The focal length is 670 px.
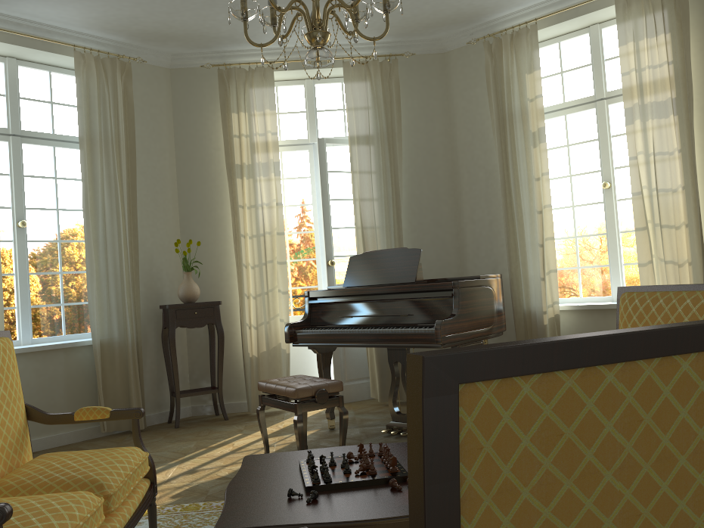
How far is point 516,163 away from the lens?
6.23 metres

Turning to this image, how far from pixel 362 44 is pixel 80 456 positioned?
523cm

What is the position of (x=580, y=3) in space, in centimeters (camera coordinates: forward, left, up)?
(575, -195, 223)

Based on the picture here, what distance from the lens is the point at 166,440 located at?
5563 mm

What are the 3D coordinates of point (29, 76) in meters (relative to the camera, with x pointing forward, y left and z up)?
(5.99, 2.91, 1.69)

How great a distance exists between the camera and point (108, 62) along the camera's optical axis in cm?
604

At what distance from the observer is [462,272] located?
6818mm

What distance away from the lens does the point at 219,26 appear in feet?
19.8

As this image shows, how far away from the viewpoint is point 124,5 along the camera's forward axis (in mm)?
5468

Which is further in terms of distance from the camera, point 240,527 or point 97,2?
point 97,2

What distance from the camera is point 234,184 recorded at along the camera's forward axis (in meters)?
6.60

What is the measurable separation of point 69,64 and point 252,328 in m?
3.00

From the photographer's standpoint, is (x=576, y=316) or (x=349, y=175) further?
(x=349, y=175)

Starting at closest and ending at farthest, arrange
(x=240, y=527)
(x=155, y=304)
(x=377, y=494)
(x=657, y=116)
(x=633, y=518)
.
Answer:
(x=633, y=518)
(x=240, y=527)
(x=377, y=494)
(x=657, y=116)
(x=155, y=304)

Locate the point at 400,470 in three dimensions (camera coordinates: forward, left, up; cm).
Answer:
(237, -17, -73)

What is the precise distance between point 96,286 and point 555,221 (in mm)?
4298

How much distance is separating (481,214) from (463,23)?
6.04 ft

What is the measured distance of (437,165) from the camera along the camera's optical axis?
685cm

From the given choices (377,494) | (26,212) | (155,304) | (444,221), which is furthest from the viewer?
(444,221)

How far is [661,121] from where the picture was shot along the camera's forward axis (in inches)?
210

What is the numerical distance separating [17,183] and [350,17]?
414cm

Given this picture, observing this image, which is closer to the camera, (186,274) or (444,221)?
(186,274)

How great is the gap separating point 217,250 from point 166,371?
50.3 inches
